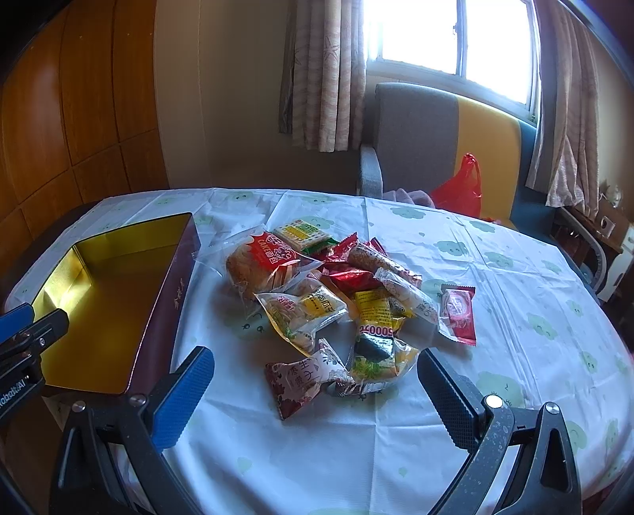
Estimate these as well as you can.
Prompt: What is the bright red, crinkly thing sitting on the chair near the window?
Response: It looks like a red plastic bag.

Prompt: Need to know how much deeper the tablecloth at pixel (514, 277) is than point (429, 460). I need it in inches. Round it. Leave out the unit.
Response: 7

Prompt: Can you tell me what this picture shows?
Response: Black gripper jaws with blue pads reach over a table with a pale patterned cloth, where a pile of packaged snacks sits beside an open box with a gold interior, with a chair and a curtained window behind.

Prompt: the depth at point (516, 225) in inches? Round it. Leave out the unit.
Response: 36

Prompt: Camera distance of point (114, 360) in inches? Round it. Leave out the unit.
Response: 7

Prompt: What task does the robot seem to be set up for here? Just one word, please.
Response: Packing

